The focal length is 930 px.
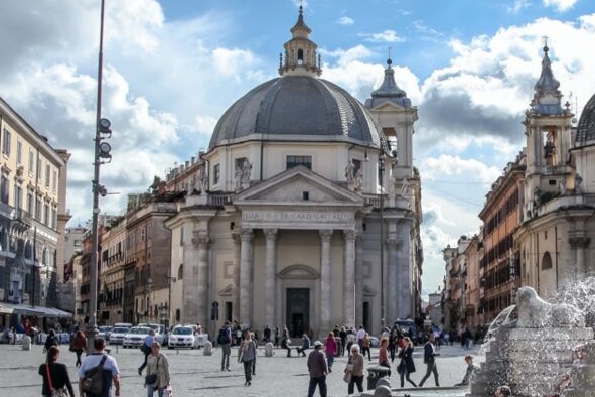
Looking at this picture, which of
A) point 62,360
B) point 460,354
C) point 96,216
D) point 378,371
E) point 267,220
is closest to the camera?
point 378,371

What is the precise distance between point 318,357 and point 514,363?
579cm

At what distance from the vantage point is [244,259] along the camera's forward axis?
58735mm

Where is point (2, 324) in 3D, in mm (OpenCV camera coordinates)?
(-17661, 7638, 57160)

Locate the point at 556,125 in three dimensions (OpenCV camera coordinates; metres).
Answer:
(21.11, -5.98, 74.88)

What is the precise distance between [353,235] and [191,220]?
37.3ft

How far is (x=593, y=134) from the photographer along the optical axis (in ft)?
203

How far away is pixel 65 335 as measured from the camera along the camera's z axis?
179ft

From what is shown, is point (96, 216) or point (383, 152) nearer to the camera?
point (96, 216)

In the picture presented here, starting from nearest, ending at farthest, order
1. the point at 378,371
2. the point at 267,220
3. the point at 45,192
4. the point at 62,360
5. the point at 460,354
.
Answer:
the point at 378,371, the point at 62,360, the point at 460,354, the point at 267,220, the point at 45,192

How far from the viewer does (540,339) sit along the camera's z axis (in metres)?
14.5

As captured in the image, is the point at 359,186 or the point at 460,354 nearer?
the point at 460,354

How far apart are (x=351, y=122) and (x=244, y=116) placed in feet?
25.2

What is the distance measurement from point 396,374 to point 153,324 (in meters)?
36.7

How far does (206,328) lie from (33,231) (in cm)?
1488

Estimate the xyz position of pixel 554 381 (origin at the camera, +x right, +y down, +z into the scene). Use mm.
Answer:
(4028, 2864, 14210)

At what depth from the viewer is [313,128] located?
64675 mm

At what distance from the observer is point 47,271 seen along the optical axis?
72.9 metres

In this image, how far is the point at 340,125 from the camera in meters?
64.8

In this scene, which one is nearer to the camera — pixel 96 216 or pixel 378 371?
pixel 378 371

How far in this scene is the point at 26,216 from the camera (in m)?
63.9

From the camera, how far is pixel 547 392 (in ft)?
46.9

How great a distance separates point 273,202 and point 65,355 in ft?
74.7
